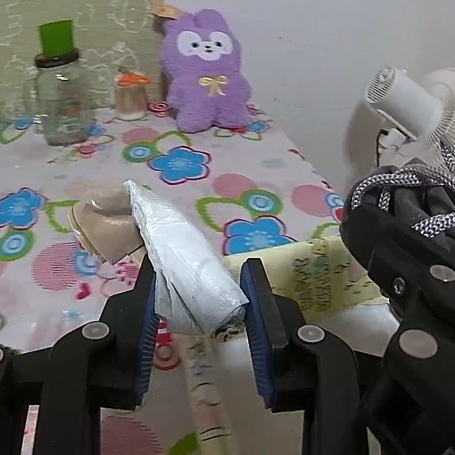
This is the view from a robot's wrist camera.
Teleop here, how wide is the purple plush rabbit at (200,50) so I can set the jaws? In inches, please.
4.6 inches
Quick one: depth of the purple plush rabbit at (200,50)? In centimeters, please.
54.1 centimeters
